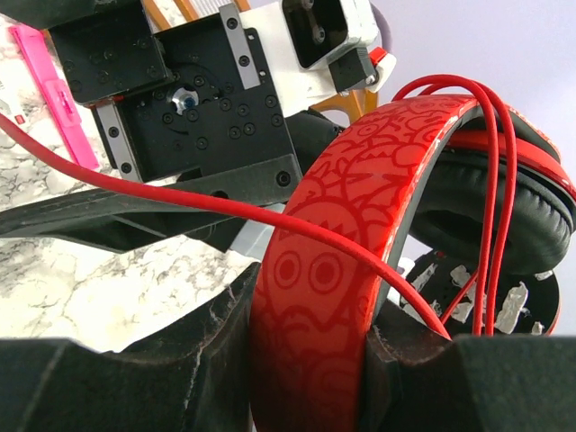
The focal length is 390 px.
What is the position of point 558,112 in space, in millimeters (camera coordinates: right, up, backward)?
(472, 182, -633)

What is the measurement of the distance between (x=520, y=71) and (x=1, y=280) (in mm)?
788

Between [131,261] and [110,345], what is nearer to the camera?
[110,345]

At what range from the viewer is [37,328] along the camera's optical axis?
42.4cm

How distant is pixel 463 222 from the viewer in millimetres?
184

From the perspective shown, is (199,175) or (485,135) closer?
(485,135)

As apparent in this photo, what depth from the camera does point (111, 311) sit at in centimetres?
50.7

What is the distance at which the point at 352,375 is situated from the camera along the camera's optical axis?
0.089 metres

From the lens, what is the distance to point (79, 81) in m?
0.208

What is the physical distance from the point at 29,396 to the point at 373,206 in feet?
0.251

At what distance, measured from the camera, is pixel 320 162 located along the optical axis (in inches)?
4.50

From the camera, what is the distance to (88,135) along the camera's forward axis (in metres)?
0.498

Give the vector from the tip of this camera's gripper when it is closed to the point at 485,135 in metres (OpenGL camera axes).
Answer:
(0.073, 0.053, -0.002)

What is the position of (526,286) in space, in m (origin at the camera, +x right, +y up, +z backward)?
(0.149, -0.044, -0.227)

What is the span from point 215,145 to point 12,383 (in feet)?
0.606

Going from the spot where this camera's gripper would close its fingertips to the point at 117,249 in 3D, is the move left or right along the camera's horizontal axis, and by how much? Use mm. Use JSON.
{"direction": "left", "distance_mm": 90}

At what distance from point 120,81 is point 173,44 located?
3.5 centimetres

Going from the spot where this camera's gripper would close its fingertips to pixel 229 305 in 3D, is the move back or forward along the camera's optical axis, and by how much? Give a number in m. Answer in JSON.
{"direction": "back", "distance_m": 0.048}

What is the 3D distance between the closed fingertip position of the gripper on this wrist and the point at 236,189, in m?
0.061

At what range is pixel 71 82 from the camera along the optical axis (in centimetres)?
20.8

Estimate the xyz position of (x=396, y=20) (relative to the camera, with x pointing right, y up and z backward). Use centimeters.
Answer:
(19.9, 35.8, -69.5)

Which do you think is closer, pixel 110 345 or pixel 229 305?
pixel 229 305

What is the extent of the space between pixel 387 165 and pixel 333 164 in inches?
0.65

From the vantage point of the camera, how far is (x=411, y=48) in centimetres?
69.6

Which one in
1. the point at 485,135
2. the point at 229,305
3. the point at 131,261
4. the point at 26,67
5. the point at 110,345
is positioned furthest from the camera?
the point at 131,261

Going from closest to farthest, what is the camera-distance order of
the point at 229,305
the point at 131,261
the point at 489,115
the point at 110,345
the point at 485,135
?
1. the point at 229,305
2. the point at 489,115
3. the point at 485,135
4. the point at 110,345
5. the point at 131,261

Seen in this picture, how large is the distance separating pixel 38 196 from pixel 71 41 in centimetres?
28.7
